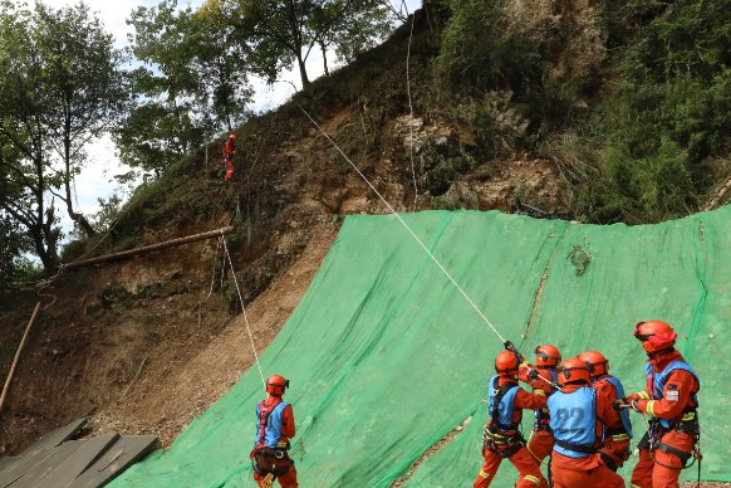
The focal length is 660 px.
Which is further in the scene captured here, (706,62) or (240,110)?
(240,110)

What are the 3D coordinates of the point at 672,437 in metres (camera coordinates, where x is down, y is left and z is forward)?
(1.26, -1.99, 4.50)

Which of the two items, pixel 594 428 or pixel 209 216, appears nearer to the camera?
pixel 594 428

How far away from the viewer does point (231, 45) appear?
16494 mm

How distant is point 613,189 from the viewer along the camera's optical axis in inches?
429

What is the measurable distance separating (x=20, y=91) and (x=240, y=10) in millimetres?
5402

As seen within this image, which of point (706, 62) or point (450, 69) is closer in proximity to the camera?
point (706, 62)

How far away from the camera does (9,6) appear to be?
1353 cm

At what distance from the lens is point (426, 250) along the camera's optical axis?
9512mm

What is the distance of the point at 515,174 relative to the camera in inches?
489

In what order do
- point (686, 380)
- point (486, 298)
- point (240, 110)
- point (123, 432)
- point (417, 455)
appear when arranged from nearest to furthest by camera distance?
point (686, 380), point (417, 455), point (486, 298), point (123, 432), point (240, 110)

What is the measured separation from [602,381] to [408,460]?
2.23 m

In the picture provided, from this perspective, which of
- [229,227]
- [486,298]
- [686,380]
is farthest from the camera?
[229,227]

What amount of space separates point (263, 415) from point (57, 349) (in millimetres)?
7740

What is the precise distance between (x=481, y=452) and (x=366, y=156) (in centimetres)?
851

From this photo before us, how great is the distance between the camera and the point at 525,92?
13.3m

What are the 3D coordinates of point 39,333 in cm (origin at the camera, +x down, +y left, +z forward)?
(177, 641, 1233)

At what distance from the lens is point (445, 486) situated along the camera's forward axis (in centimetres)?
588

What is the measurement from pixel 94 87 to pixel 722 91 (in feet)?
41.4

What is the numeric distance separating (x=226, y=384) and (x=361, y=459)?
4.17 meters

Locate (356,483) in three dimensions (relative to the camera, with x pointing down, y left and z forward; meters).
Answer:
(2.32, 0.10, 6.35)

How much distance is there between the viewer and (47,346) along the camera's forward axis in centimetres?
1213

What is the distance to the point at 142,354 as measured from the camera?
39.3ft
